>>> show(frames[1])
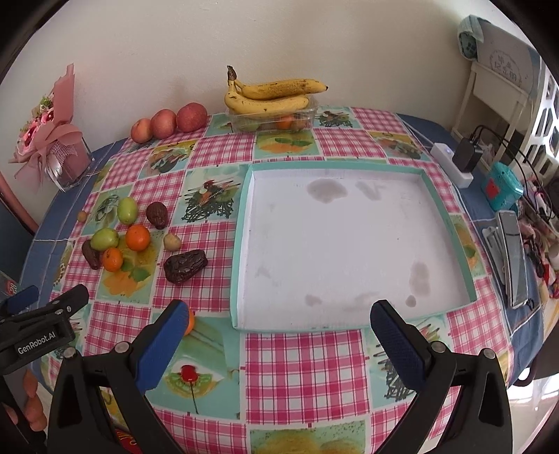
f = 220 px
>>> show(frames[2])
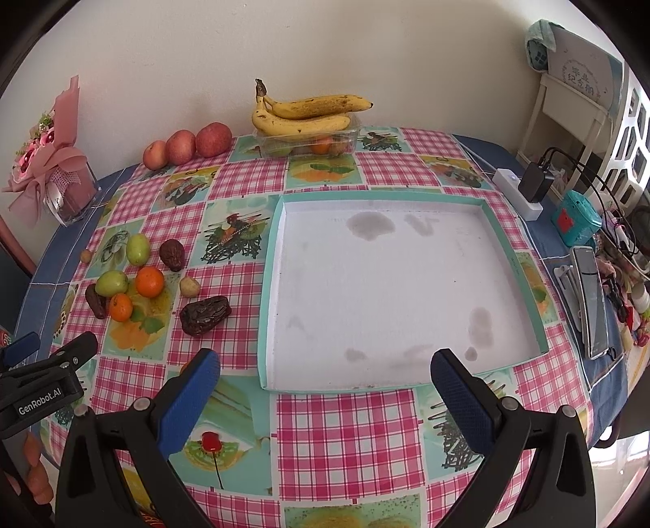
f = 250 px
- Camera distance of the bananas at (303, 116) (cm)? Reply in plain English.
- It's 37.3 cm away.
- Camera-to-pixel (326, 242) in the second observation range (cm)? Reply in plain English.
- Approximately 29.1 cm.
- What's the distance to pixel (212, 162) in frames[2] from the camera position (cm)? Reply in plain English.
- 42.4 cm or so.
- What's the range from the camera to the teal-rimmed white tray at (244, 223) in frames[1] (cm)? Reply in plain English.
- Approximately 27.1 cm.
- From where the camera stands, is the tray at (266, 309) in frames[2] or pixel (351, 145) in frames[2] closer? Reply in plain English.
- the tray at (266, 309) in frames[2]
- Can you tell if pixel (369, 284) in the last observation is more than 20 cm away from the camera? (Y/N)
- Y
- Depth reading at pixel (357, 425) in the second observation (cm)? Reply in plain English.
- It's roughly 18.4 cm from the lens.
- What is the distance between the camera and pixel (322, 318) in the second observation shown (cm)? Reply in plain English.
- 23.9 cm or so.
